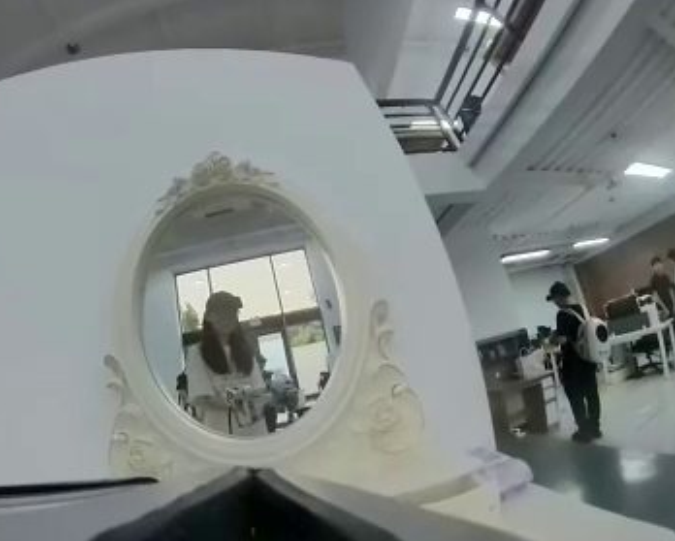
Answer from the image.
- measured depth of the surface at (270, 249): 68 cm.
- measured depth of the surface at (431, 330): 66 cm.
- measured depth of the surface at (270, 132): 78 cm.
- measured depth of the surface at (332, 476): 49 cm.
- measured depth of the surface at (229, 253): 67 cm.
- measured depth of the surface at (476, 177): 290 cm.
